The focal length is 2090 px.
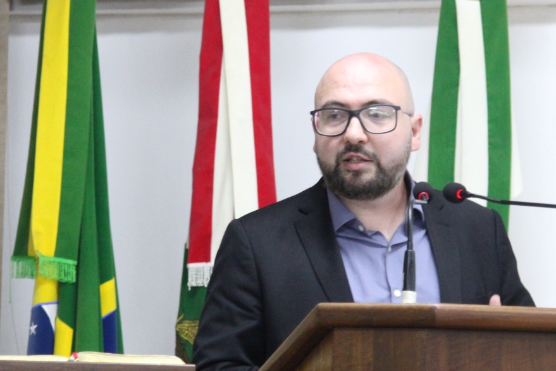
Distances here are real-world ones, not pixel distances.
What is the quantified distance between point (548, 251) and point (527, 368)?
4.23 m

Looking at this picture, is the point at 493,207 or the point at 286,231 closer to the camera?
the point at 286,231

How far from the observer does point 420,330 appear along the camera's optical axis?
255 cm

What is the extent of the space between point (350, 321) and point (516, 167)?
12.3 feet

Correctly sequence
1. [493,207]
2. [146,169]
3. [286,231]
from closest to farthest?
[286,231] < [493,207] < [146,169]

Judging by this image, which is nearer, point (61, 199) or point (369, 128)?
point (369, 128)

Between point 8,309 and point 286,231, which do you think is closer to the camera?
point 286,231

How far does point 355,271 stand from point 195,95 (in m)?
2.71

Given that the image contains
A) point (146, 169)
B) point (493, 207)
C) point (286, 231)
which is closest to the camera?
point (286, 231)

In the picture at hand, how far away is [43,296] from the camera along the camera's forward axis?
615 centimetres

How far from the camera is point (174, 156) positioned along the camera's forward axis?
7216 millimetres

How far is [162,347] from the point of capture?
716 cm

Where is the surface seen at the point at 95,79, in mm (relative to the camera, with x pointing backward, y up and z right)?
(-6433, 326, -561)

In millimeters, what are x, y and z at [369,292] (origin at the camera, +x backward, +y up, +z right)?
(-4476, -228, 196)

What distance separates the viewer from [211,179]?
622 centimetres

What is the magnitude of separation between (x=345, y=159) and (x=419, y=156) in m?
1.70

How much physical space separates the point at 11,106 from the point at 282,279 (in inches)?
123

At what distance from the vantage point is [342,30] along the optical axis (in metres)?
7.12

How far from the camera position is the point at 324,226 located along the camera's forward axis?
4626 millimetres

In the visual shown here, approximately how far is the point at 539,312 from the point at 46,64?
153 inches

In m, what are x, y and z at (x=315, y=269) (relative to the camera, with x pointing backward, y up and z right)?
(-4.43, -0.18, 0.08)

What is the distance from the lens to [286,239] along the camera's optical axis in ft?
15.0

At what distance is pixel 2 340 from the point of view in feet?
23.8
